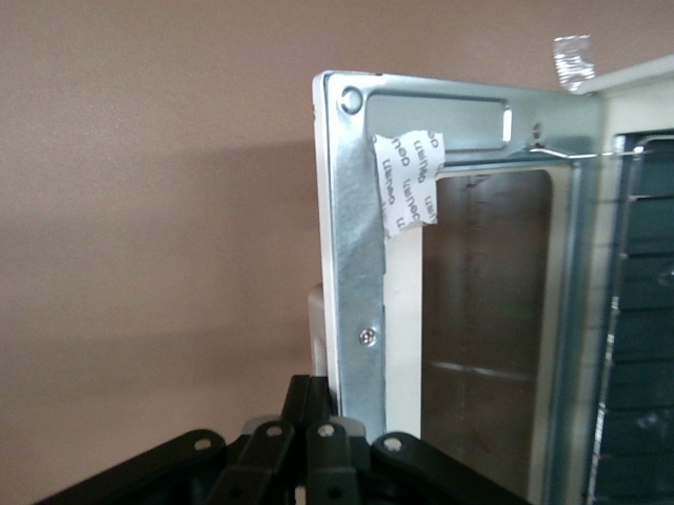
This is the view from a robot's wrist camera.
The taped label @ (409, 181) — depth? Approx. 132 millimetres
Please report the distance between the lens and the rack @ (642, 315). Approx. 175 millimetres
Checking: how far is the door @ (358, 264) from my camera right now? Approx. 130 millimetres
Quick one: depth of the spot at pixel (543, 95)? Approx. 152 millimetres
